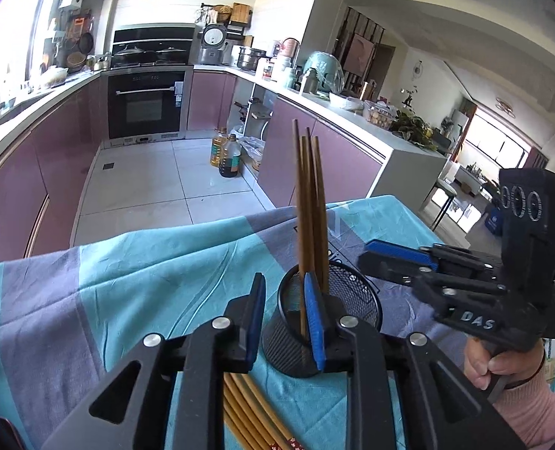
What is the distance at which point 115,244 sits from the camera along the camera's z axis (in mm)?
244

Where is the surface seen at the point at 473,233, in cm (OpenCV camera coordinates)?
(326.6, 16.3, 281.2)

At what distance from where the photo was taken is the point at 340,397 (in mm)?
183

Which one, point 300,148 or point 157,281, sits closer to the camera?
point 300,148

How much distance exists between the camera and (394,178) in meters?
0.765

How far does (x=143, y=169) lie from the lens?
1602mm

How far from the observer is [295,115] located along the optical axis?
3.555ft

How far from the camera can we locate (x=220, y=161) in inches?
68.65

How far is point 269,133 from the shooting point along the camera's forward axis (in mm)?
1349

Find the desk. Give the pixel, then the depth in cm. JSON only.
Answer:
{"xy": [151, 263], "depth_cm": 24.3}

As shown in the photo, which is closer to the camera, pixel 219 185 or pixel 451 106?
pixel 219 185

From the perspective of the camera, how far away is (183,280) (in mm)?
245

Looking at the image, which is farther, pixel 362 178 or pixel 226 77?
pixel 226 77

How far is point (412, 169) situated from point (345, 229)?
62.6 cm

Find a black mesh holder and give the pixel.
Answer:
(341, 296)

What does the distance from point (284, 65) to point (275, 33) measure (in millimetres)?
580

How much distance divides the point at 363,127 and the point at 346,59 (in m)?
2.990

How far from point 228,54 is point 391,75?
10.554 feet

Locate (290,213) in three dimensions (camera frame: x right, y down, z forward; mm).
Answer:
(21, -19, 382)
